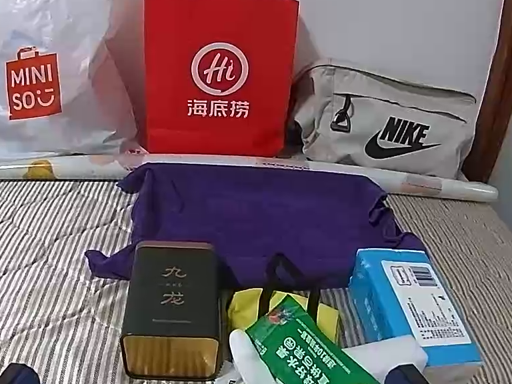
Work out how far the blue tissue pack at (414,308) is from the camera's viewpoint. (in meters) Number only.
0.350

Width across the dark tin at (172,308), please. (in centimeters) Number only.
8.2

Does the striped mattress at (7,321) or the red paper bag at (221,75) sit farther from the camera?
red paper bag

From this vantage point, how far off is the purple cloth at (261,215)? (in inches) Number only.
21.5

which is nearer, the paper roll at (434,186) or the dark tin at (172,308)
dark tin

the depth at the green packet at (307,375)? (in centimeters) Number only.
28.3

